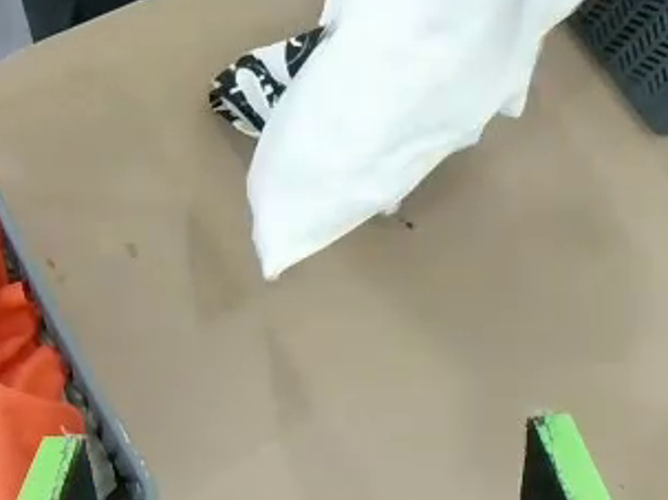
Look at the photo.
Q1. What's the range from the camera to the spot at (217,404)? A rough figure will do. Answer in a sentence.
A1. From the lens, the spot at (217,404) is about 0.54 meters away.

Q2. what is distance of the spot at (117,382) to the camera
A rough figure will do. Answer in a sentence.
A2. From the viewpoint of this photo, the spot at (117,382) is 0.53 meters away.

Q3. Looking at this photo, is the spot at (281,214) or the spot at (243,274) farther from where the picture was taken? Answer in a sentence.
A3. Of the spot at (281,214) and the spot at (243,274), the more remote from the camera is the spot at (243,274).

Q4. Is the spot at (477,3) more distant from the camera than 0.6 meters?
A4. no

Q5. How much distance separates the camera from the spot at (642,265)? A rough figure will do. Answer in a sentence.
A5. The z-distance from the camera to the spot at (642,265) is 0.66 meters.

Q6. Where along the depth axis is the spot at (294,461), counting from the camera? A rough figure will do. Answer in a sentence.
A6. From the viewpoint of this photo, the spot at (294,461) is 0.54 meters away.

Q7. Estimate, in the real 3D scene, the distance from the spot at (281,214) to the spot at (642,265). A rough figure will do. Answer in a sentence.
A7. The spot at (281,214) and the spot at (642,265) are 0.38 meters apart.

